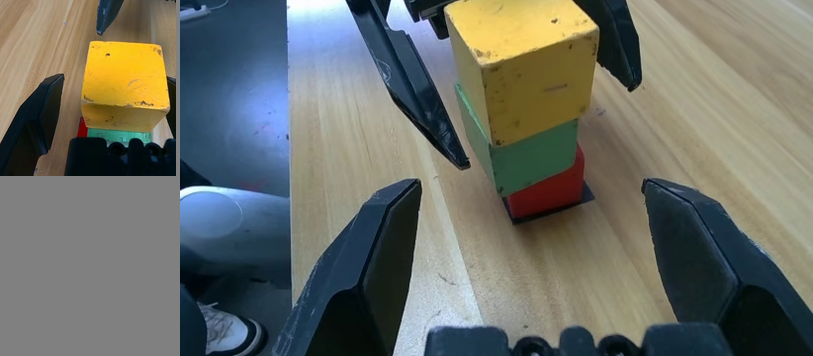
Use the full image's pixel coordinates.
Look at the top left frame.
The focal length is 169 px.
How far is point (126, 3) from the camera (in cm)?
30.5
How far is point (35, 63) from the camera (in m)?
0.238
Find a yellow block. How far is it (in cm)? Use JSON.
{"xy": [124, 84], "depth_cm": 8.3}
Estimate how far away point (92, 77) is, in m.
0.085
